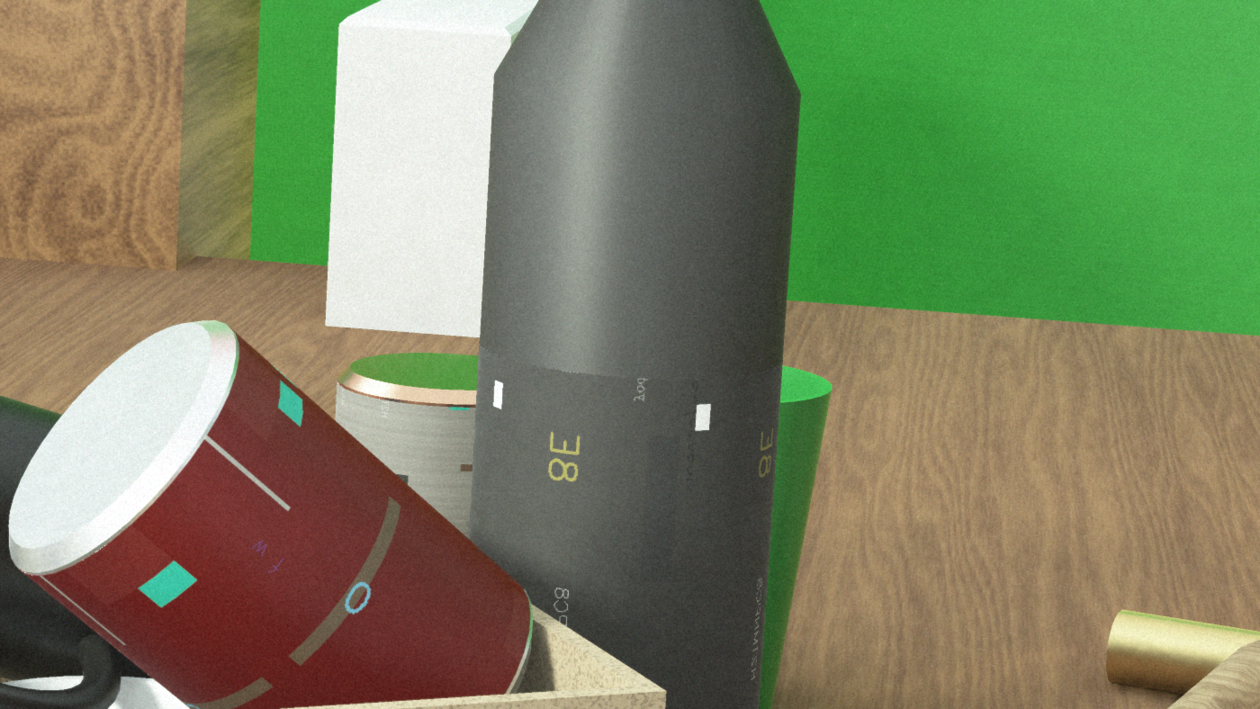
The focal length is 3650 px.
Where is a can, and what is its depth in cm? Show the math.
Position in the image: (256, 542)
Endpoints: (168, 690), (375, 456)
Size in pixels = √((375 − 168)² + (690 − 456)²) = 312 px
Real size ≈ 7.3 cm
Depth = focal length × real size ÷ size in pixels = 3650 × 7.3 ÷ 312 = 85.4 cm
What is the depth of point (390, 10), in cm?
195.8
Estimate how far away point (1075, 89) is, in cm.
318.7
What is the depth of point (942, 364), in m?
1.932
